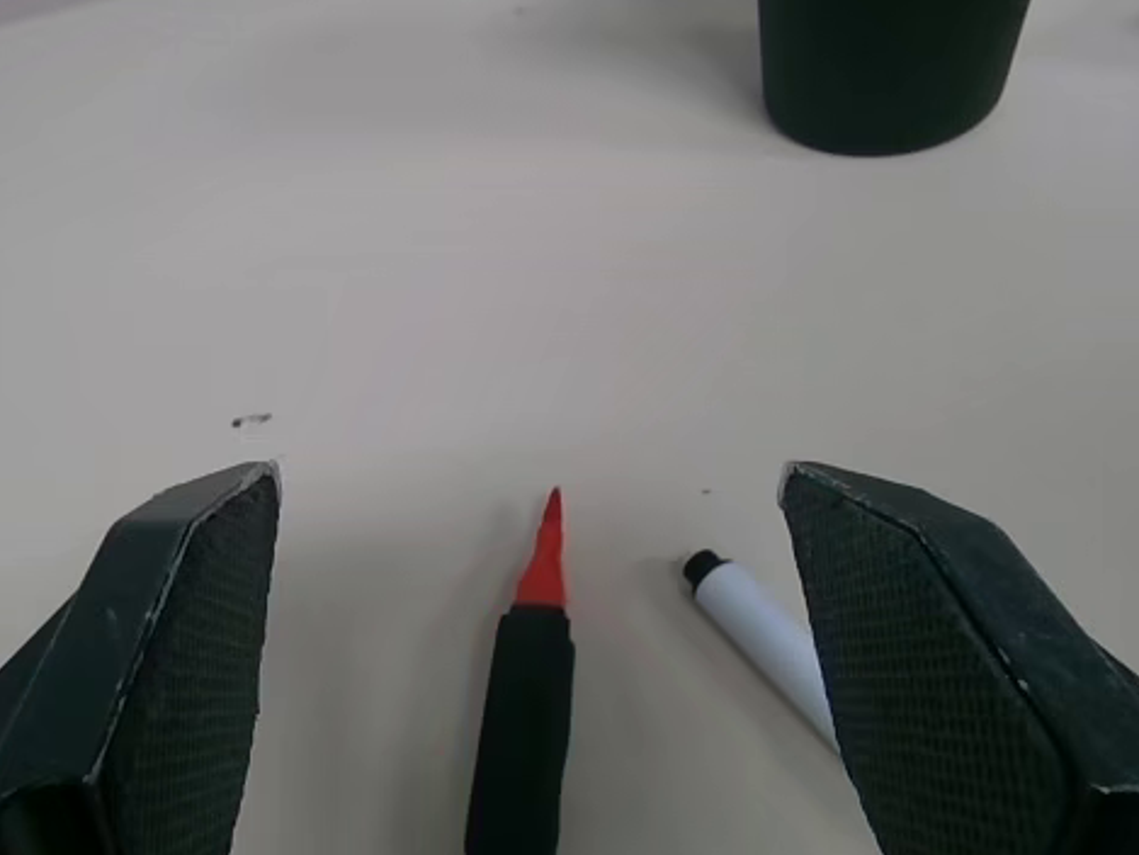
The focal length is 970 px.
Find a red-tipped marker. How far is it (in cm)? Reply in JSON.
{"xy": [518, 732], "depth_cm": 15.0}
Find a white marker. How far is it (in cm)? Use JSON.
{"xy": [761, 637], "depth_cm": 15.6}
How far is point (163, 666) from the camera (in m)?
0.07
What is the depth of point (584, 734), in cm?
15.5
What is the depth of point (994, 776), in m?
0.07
